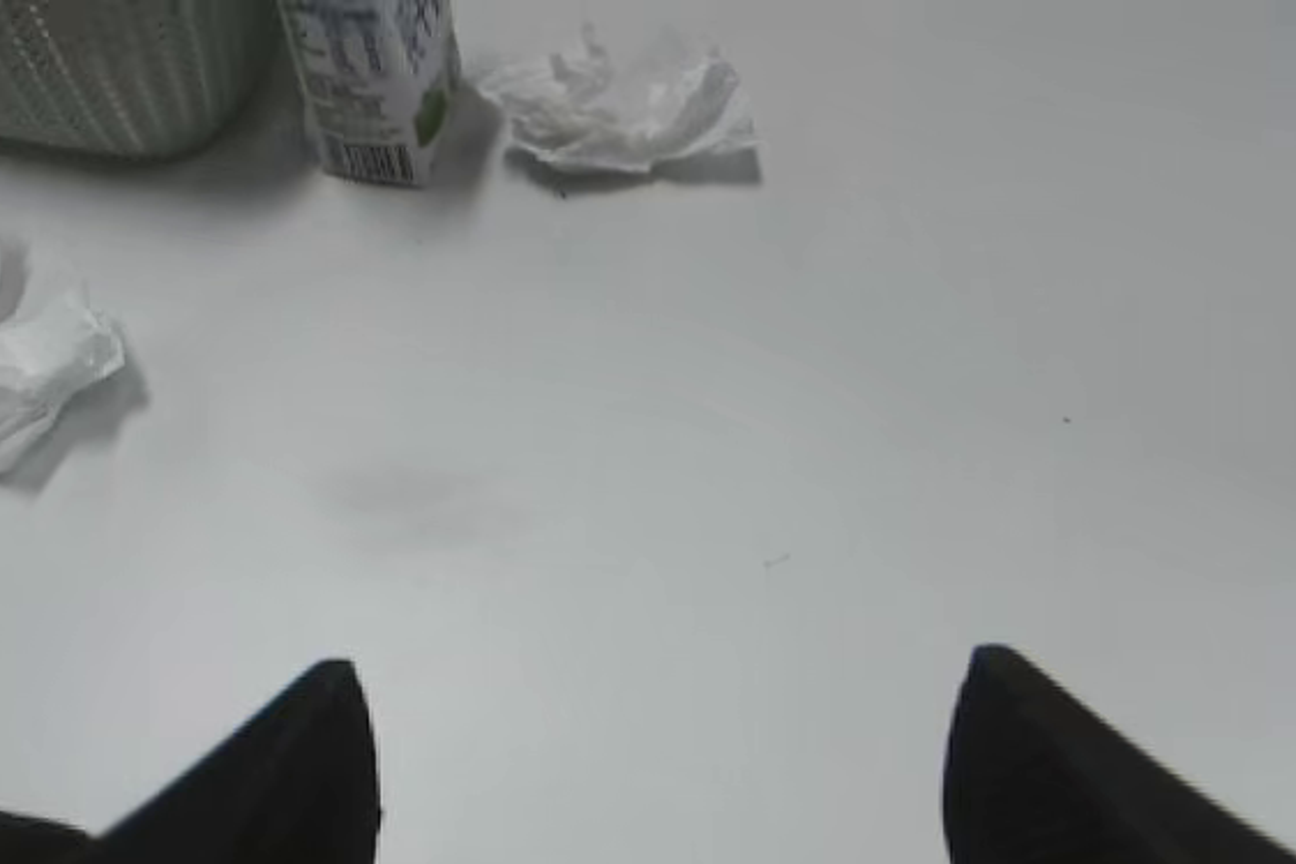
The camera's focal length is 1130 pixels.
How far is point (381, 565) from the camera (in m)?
0.352
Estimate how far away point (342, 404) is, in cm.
38.0
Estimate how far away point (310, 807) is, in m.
0.099
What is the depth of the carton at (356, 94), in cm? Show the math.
True size ≈ 5.8 cm
Edges: (300, 94), (453, 94)
Apparent size = 453 - 300 = 153 px
Depth = focal length × true size / apparent size = 1130 × 5.8 / 153 = 42.8 cm
